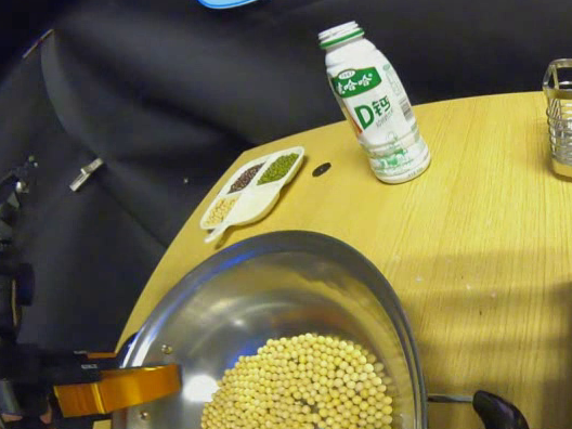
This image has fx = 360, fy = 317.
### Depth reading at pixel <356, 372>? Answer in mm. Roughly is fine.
roughly 192 millimeters

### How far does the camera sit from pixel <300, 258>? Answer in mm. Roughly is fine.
roughly 220 millimeters

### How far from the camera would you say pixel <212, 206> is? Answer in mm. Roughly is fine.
roughly 577 millimeters

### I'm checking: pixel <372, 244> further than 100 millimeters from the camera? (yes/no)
yes

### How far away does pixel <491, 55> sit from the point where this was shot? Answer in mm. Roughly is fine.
roughly 472 millimeters

